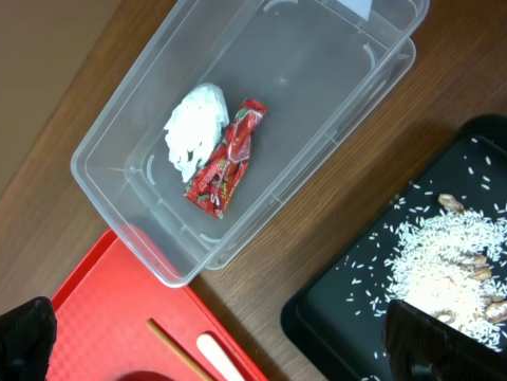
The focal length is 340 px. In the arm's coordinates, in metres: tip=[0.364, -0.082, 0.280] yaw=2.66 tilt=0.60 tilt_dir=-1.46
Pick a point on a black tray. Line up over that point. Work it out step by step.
Black tray: at (335, 337)
Spot straight below the gripper: (317, 237)
Gap right in the image ≈ 0.017 m
Gap up in the image ≈ -0.102 m
Image right, in the arm's axes = (cos(yaw), sin(yaw)) = (cos(2.66), sin(2.66)) = (-0.886, 0.463)
Image up, in the arm's axes = (-sin(yaw), cos(yaw)) = (-0.463, -0.886)
Move = gap right · image right + gap up · image up = 0.017 · (-0.886, 0.463) + (-0.102) · (-0.463, -0.886) = (0.032, 0.098) m
Goal = tip + move = (0.364, -0.082) + (0.032, 0.098) = (0.396, 0.016) m
Distance to move = √(0.032² + 0.098²) = 0.103 m
Lined up before the move (within 0.02 m)? 0.103 ≥ 0.02, so no
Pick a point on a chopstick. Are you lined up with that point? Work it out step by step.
Chopstick: at (187, 360)
Spot straight below the gripper: (317, 237)
Gap right in the image ≈ -0.153 m
Gap up in the image ≈ -0.152 m
Image right, in the arm's axes = (cos(yaw), sin(yaw)) = (cos(2.66), sin(2.66)) = (-0.886, 0.463)
Image up, in the arm's axes = (-sin(yaw), cos(yaw)) = (-0.463, -0.886)
Move = gap right · image right + gap up · image up = -0.153 · (-0.886, 0.463) + (-0.152) · (-0.463, -0.886) = (0.206, 0.064) m
Goal = tip + move = (0.364, -0.082) + (0.206, 0.064) = (0.570, -0.018) m
Distance to move = √(0.206² + 0.064²) = 0.216 m
Lined up (within 0.02 m)? 0.216 ≥ 0.02, so no
